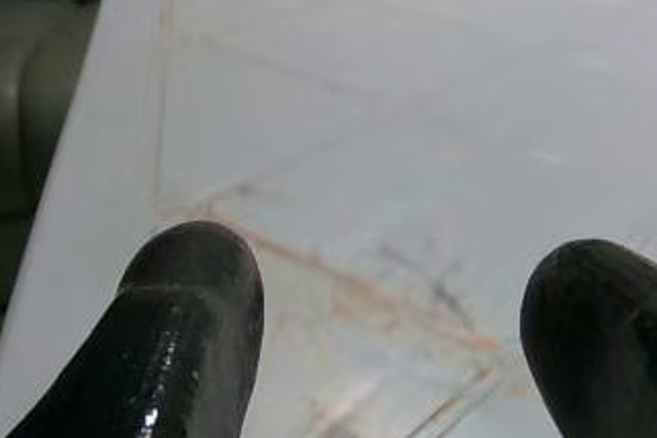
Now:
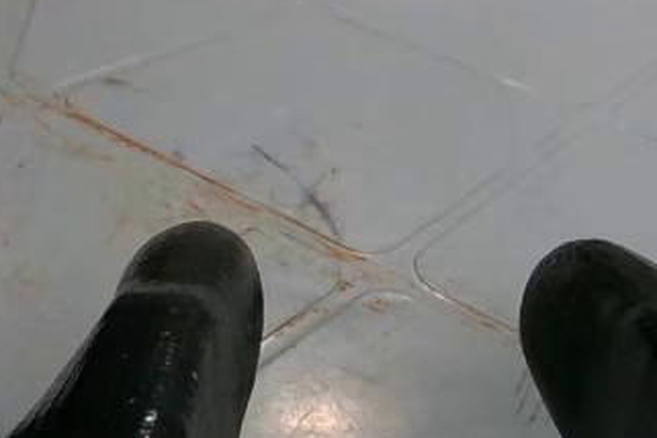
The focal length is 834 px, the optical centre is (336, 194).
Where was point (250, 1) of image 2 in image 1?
[350, 105]
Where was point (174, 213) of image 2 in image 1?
[323, 312]
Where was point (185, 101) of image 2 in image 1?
[311, 205]
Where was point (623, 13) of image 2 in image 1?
out of view
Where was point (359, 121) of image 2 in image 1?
[468, 217]
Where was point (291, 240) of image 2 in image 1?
[429, 332]
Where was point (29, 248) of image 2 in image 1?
hidden
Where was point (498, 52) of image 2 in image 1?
[581, 143]
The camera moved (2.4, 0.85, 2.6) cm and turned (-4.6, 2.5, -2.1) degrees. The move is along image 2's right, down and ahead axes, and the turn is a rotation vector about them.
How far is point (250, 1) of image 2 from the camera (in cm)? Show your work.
In image 1: (350, 105)
Lens distortion: small
With the camera's turn undone = (350, 105) rotated by (4.6, -2.5, 2.1) degrees = (318, 36)
Parallax in x = 318 - 250 = 68 px
Pixels from centre = 318 - 336 = -18 px
Depth = (focal length · move right - pixels from centre · move ahead) / parallax = (834 · 2.4 - (-18) · 2.6) / 68 = (2001.6 - (-46.8)) / 68 = 2048.4 / 68 = 30.1 cm
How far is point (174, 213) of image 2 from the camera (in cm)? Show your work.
In image 1: (323, 312)
Lens distortion: small
With the camera's turn undone = (323, 312) rotated by (4.6, -2.5, 2.1) degrees = (284, 243)
Parallax in x = 284 - 174 = 110 px
Pixels from centre = 284 - 336 = -52 px
Depth = (focal length · move right - pixels from centre · move ahead) / parallax = (834 · 2.4 - (-52) · 2.6) / 110 = (2001.6 - (-135.2)) / 110 = 2136.8 / 110 = 19.4 cm
